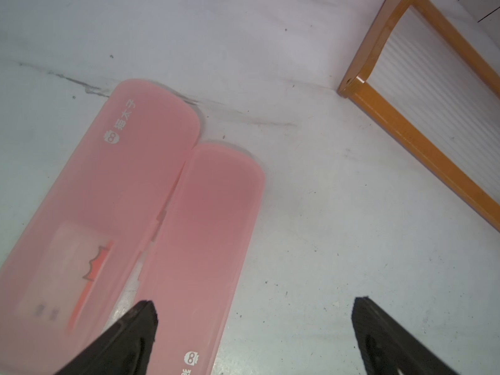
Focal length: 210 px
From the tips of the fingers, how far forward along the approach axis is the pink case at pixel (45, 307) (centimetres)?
3.4 centimetres
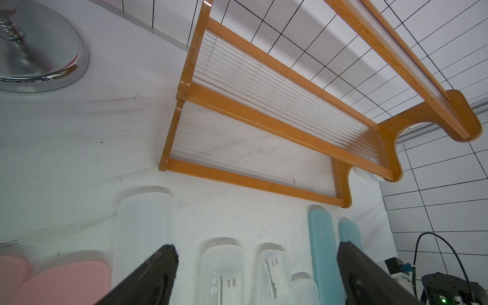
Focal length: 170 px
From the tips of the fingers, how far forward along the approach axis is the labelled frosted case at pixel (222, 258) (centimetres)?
12.4 centimetres
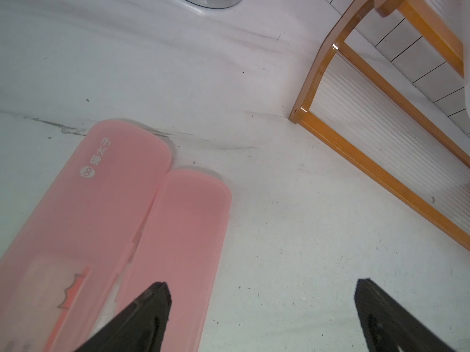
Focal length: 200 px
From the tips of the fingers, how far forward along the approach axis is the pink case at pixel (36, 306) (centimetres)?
2.8 centimetres
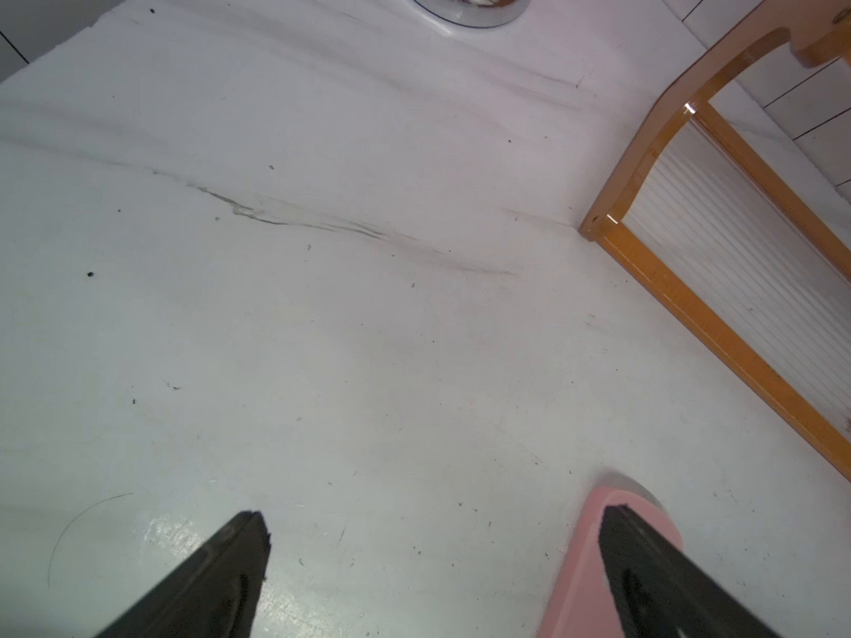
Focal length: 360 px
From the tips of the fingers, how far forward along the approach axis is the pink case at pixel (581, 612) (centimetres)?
7.0 centimetres
